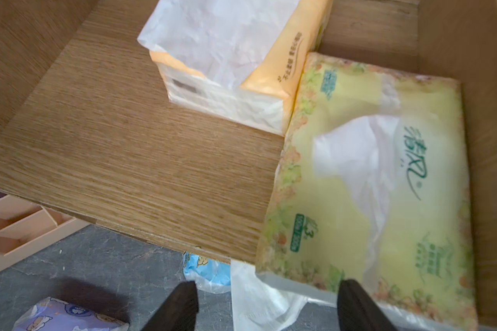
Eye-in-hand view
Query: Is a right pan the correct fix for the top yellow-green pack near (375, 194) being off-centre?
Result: yes
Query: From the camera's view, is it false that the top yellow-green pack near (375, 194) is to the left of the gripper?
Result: yes
